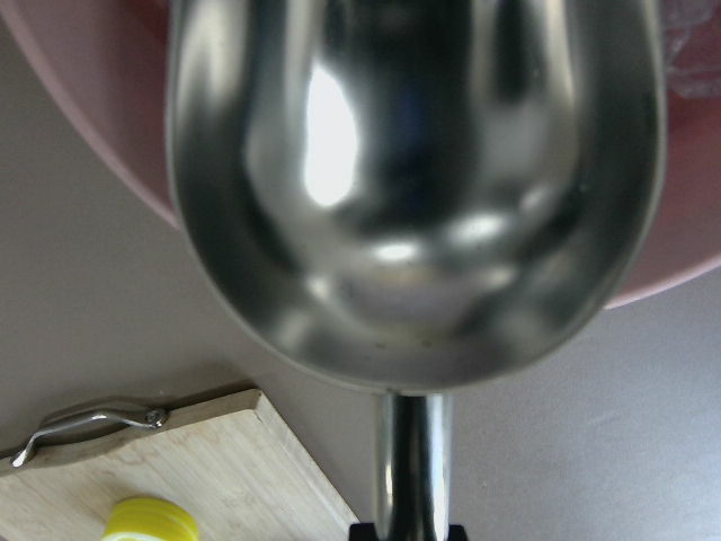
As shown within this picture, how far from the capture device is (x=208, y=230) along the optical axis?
10.5cm

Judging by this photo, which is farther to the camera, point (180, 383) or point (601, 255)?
point (180, 383)

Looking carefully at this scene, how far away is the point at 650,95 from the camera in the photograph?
9.8 cm

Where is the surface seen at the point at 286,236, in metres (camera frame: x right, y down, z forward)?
(-0.016, -0.007, 0.108)

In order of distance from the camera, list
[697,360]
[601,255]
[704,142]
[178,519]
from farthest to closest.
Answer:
[178,519], [697,360], [704,142], [601,255]

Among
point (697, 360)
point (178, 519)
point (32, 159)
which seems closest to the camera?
point (32, 159)

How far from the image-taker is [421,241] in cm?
10.6

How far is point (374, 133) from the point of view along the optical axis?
0.350ft

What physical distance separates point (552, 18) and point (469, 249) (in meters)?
0.047

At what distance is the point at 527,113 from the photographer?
0.103 metres

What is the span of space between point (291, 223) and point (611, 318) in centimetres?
20.5

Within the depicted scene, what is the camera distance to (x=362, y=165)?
107 millimetres

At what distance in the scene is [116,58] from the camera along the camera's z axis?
0.128m

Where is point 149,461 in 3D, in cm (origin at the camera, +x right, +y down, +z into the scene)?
(-12.5, 11.3, 30.7)

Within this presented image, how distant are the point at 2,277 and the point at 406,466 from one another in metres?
0.242

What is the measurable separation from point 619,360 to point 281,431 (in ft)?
0.618

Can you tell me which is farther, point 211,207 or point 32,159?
point 32,159

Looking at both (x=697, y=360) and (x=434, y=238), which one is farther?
(x=697, y=360)

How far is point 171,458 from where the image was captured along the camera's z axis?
30.4 cm

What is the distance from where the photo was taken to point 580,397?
0.287 meters

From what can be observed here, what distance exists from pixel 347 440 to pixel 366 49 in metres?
0.259

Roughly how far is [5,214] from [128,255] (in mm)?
57

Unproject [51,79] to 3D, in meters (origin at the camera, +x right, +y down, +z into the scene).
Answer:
(-0.068, -0.041, 0.113)
